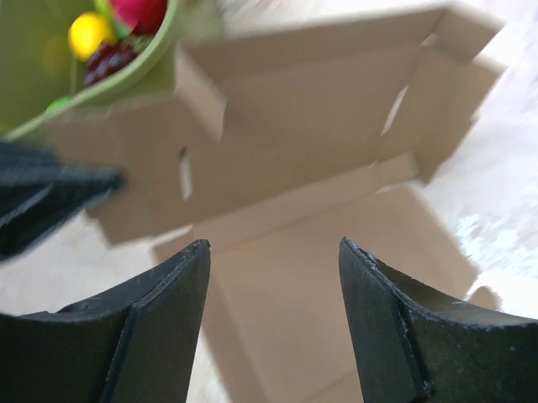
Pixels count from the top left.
Query: Would the tool's pointing direction hit within 0.03 meters of the box seen at (337, 112)?
Result: no
Query: How far is it, along the gripper's heading, from the fingertips to the box seen at (337, 112)? Answer in m.
Result: 0.134 meters
